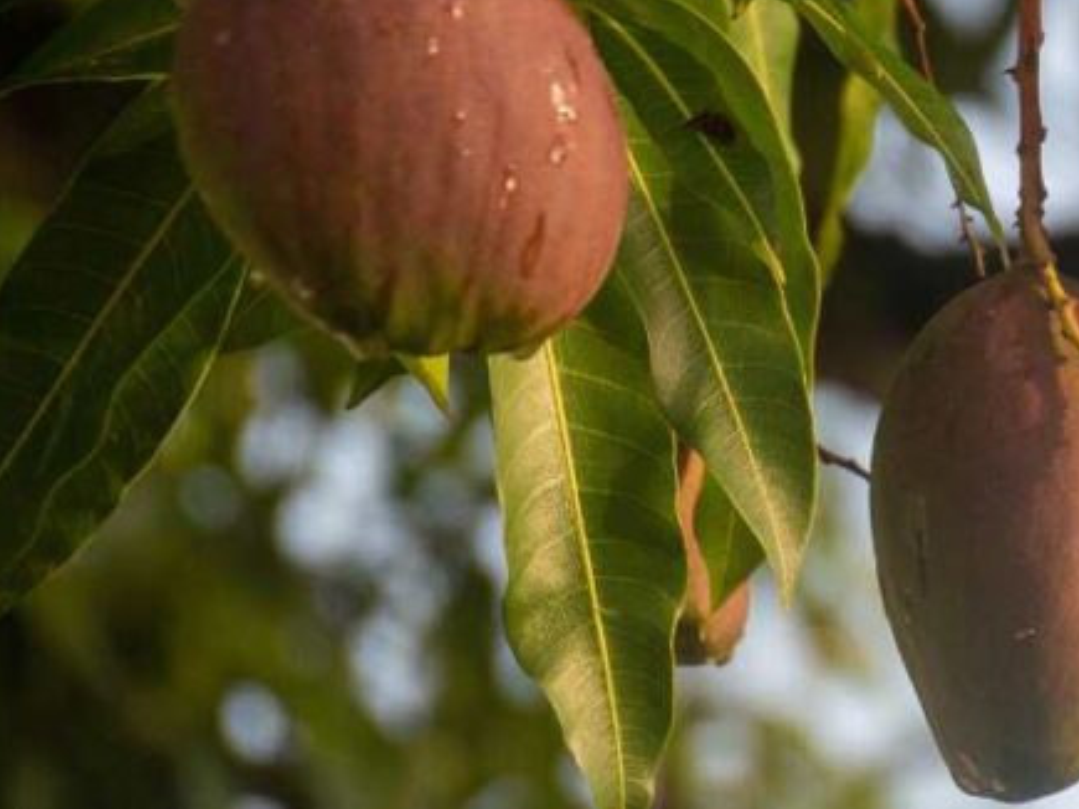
What distance separates the ripe mango at (1028, 537) from the camera (m)?
1.2
Can you tell how far the surface at (780, 460) is from the camera (m)?
1.2
Please verify whether the lens is less than 2.3 metres from the surface at (390, 26). Reply YES or NO.
YES.
